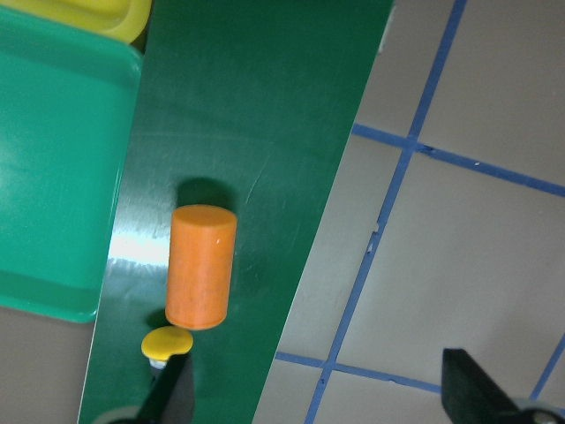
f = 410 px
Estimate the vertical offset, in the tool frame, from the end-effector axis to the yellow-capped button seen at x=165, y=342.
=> Down by 6.1 cm.
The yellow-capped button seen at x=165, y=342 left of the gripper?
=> Yes.
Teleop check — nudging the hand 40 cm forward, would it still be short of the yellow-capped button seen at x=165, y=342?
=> No.
